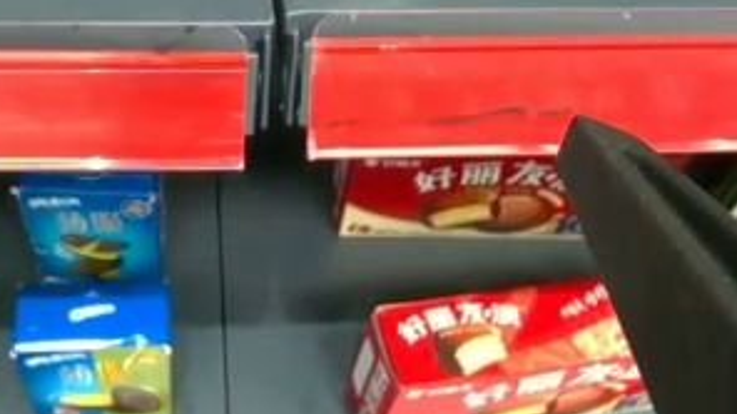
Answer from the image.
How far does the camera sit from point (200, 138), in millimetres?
261mm
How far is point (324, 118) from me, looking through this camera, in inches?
10.5in
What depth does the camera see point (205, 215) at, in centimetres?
66.1cm
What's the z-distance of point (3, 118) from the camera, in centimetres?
24.3cm
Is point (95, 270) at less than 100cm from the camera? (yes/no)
Yes
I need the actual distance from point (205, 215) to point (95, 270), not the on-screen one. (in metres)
0.117m
